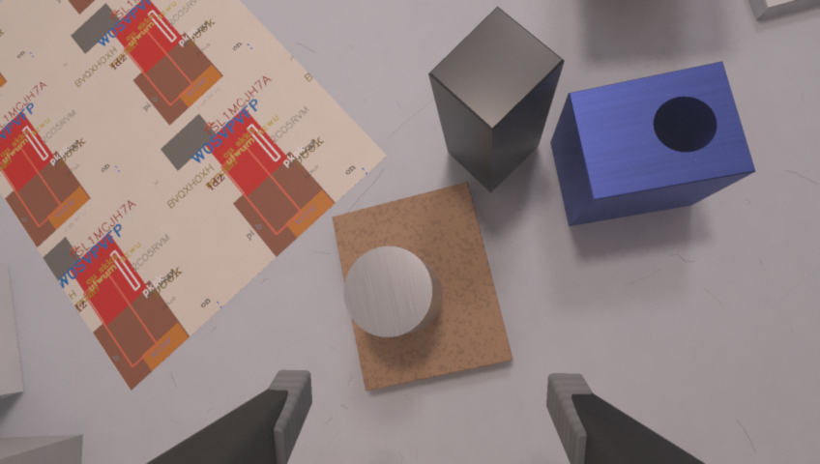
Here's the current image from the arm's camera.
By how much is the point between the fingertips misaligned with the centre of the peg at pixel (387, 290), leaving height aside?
40 mm.

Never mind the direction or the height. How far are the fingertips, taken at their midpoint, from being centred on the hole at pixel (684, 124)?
139 mm.

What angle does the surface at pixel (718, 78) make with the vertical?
90 degrees.

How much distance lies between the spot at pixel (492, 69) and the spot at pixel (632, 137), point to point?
70 mm.

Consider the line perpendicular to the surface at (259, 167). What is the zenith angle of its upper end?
0 degrees.

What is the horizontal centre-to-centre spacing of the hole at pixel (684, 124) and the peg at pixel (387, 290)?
144 mm.

